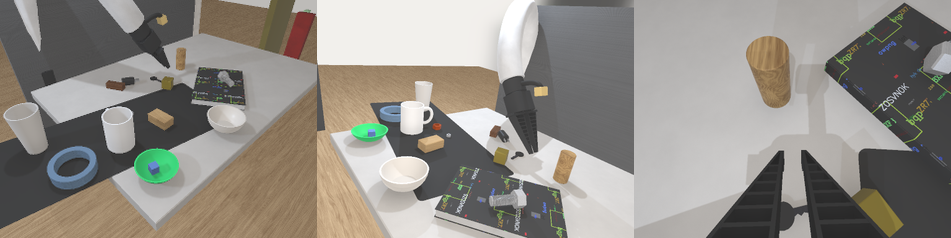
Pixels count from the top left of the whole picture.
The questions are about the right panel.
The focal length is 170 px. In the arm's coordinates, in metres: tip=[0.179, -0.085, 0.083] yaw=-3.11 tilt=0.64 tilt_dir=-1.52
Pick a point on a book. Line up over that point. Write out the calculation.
Book: at (901, 82)
Going straight down, the gripper lands at: (792, 160)
Error right in the image ≈ 0.133 m
Error up in the image ≈ 0.086 m
Image right, in the arm's axes = (cos(yaw), sin(yaw)) = (cos(-3.11), sin(-3.11)) = (-1.000, -0.032)
Image up, in the arm's axes = (-sin(yaw), cos(yaw)) = (0.032, -1.000)
Move = error right × image right + error up × image up = 0.133 × (-1.000, -0.032) + 0.086 × (0.032, -1.000) = (-0.130, -0.090) m
New position = tip + move = (0.179, -0.085) + (-0.130, -0.090) = (0.049, -0.175) m
Distance to move = √((-0.130)² + (-0.090)²) = 0.158 m
Lined up to begin with (within 0.02 m)? 0.158 ≥ 0.02, so no
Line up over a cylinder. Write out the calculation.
Cylinder: at (771, 69)
Going straight down, the gripper lands at: (792, 160)
Error right in the image ≈ -0.016 m
Error up in the image ≈ 0.066 m
Image right, in the arm's axes = (cos(yaw), sin(yaw)) = (cos(-3.11), sin(-3.11)) = (-1.000, -0.032)
Image up, in the arm's axes = (-sin(yaw), cos(yaw)) = (0.032, -1.000)
Move = error right × image right + error up × image up = -0.016 × (-1.000, -0.032) + 0.066 × (0.032, -1.000) = (0.018, -0.065) m
New position = tip + move = (0.179, -0.085) + (0.018, -0.065) = (0.197, -0.150) m
Distance to move = √(0.018² + (-0.065)²) = 0.067 m
Lined up to begin with (within 0.02 m)? 0.067 ≥ 0.02, so no
